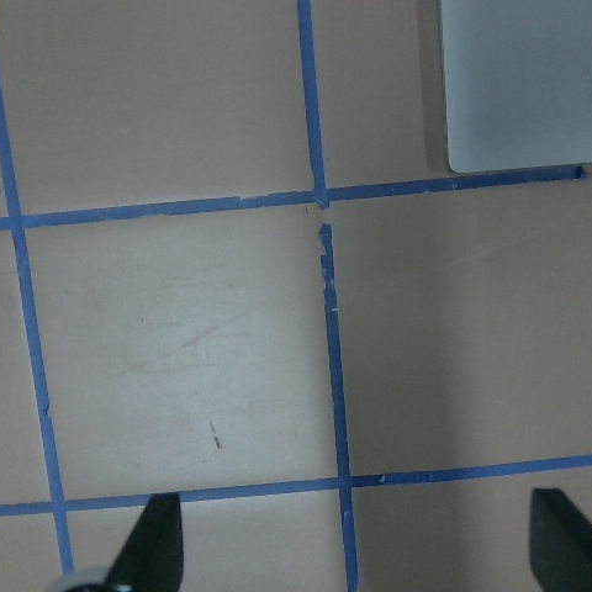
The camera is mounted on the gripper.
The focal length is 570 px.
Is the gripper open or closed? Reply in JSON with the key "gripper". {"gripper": "open"}
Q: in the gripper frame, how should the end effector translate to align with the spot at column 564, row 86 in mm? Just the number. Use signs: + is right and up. (176, 183)
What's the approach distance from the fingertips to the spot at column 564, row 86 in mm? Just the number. 288
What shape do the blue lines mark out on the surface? A grid of rectangles
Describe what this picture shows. A view from above of a pale surface divided by blue lines into a grid, with a flat light grey-blue object in the top right corner and dark gripper fingers at the bottom edge.
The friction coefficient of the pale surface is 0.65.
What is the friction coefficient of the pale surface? The friction coefficient of the pale surface is 0.65.
